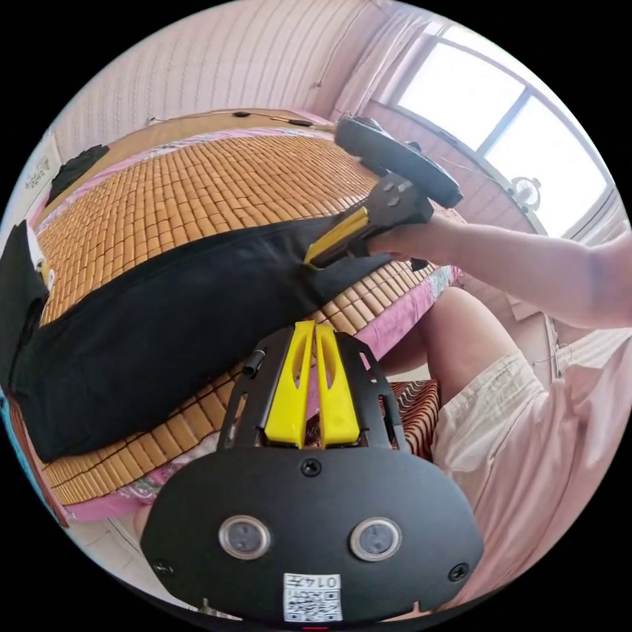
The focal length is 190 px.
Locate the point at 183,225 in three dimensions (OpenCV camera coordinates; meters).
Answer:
(-0.257, -0.186, 0.271)

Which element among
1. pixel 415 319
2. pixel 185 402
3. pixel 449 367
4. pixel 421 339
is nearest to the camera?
pixel 185 402

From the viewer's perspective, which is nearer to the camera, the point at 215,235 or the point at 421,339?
the point at 215,235

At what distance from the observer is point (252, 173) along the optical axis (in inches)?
15.56

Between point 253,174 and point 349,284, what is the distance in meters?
0.422

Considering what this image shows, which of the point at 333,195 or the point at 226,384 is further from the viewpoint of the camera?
the point at 333,195

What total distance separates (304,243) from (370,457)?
323 mm

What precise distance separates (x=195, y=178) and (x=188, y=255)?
32.5 cm

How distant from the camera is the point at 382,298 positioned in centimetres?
32.4

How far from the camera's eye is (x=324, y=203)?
0.405 m

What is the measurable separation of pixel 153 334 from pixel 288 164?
23.68 inches

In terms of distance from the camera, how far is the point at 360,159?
25.34 inches

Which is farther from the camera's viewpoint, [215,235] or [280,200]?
[280,200]

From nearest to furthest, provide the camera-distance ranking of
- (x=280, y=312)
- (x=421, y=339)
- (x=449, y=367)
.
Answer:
(x=280, y=312) → (x=449, y=367) → (x=421, y=339)

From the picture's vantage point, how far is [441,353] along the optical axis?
358 mm

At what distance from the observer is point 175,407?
0.164m

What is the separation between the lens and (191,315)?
196mm

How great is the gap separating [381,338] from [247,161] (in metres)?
0.618

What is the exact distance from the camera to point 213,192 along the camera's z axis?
32.6cm

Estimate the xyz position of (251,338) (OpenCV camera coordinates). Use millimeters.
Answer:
(-82, 20, 223)

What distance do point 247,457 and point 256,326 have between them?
19.5 cm

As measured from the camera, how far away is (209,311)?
8.21 inches

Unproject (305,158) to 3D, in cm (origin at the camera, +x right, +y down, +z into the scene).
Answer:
(-4.5, -58.5, 50.7)
